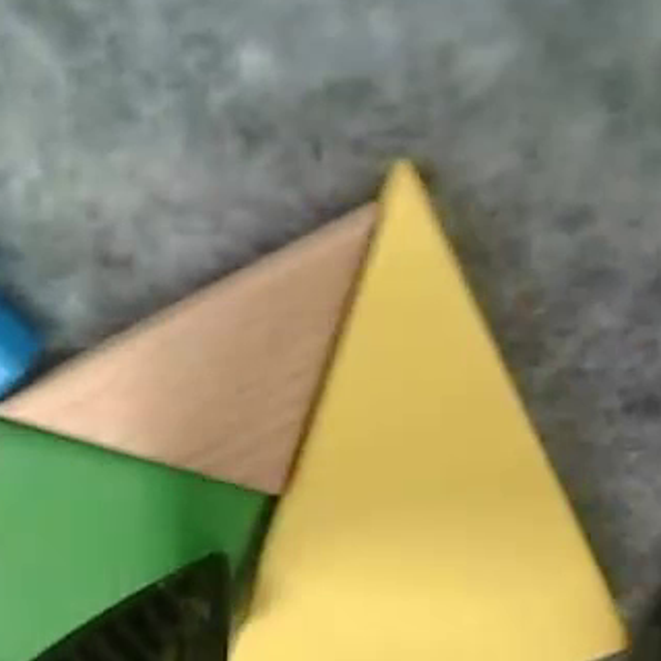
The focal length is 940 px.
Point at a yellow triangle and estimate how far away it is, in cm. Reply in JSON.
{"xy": [432, 496], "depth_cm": 11.1}
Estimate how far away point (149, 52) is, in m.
0.10
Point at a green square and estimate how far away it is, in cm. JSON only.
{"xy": [73, 540], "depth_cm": 11.6}
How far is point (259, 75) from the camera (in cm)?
9.6
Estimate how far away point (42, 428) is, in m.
0.11
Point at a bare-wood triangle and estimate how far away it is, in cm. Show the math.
Position in the image: (217, 383)
Edge pixels: (186, 300), (283, 485)
Size in pixels = sqrt((283 - 186)^2 + (485 - 300)^2) = 209 px
Real size ≈ 2.5 cm
Distance from the camera = focal length * real size / size in pixels = 940 * 2.5 / 209 = 11.2 cm
